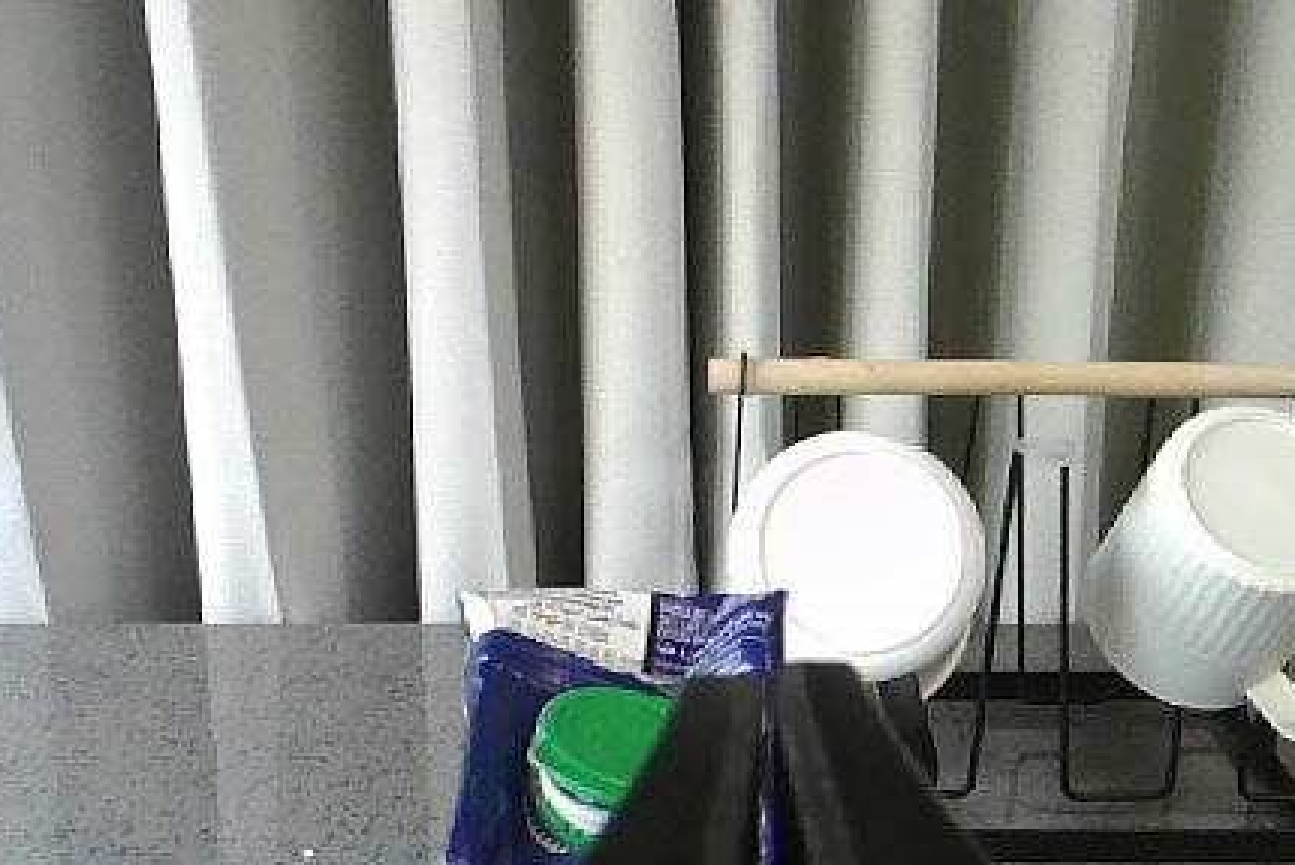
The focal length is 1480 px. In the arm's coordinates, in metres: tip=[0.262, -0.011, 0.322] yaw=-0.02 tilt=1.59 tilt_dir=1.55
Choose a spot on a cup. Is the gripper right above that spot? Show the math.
Cup: pixel (1236, 550)
Going straight down, the gripper lands: below the picture
Gap right in the picture ≈ 0.155 m
Gap up in the picture ≈ 0.347 m
Picture right, in the arm's axes = (cos(yaw), sin(yaw)) = (cos(-0.02), sin(-0.02)) = (1.000, -0.020)
Picture up, in the arm's axes = (-sin(yaw), cos(yaw)) = (0.020, 1.000)
Move = gap right × picture right + gap up × picture up = 0.155 × (1.000, -0.020) + 0.347 × (0.020, 1.000) = (0.162, 0.344) m
Target = tip + move = (0.262, -0.011) + (0.162, 0.344) = (0.424, 0.333) m
Distance to move = √(0.162² + 0.344²) = 0.380 m
Lined up (within 0.02 m)? 0.380 ≥ 0.02, so no
